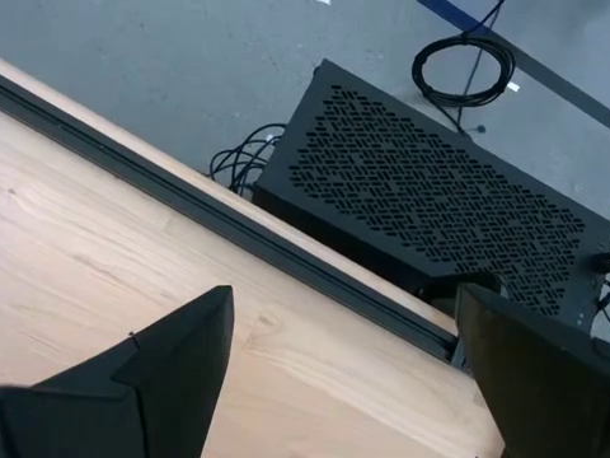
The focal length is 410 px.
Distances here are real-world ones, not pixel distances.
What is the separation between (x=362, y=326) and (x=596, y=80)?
173.1 centimetres

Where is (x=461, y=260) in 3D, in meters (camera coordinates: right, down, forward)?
(0.251, 0.050, 0.657)

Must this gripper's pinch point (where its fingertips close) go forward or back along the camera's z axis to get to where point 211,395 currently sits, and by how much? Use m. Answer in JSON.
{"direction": "back", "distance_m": 0.021}

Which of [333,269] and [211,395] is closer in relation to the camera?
[211,395]

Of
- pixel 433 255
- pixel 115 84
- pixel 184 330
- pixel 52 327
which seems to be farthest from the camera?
pixel 115 84

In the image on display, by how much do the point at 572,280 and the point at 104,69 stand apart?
1.271 meters

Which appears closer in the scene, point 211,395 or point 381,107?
point 211,395

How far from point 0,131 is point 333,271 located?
26.0 cm

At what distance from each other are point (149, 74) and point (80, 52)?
0.652ft

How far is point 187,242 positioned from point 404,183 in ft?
1.440

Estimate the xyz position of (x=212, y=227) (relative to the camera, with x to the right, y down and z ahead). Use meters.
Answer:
(-0.068, -0.001, 0.305)

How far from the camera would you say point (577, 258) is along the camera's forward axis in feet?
2.296

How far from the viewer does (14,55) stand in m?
1.146

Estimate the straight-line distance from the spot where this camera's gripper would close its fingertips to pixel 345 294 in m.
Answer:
0.206

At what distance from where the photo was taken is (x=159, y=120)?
1197 mm

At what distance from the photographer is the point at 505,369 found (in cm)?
8.3

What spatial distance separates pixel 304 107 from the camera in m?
0.644

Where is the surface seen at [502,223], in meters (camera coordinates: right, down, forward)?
(0.328, -0.010, 0.682)

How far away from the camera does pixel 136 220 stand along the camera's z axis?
0.300m

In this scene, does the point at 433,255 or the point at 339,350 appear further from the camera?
the point at 433,255

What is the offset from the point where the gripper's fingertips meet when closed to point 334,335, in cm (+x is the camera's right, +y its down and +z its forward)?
(1.3, 6.2, 20.5)

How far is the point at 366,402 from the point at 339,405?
21mm

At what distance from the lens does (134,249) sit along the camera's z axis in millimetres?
296

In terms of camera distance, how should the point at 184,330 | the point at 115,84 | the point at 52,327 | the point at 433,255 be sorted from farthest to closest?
the point at 115,84, the point at 433,255, the point at 52,327, the point at 184,330

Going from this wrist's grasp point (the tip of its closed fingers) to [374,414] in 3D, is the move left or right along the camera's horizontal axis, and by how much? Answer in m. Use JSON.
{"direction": "right", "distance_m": 0.042}

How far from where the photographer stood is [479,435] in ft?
1.058

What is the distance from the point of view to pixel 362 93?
66.7 centimetres
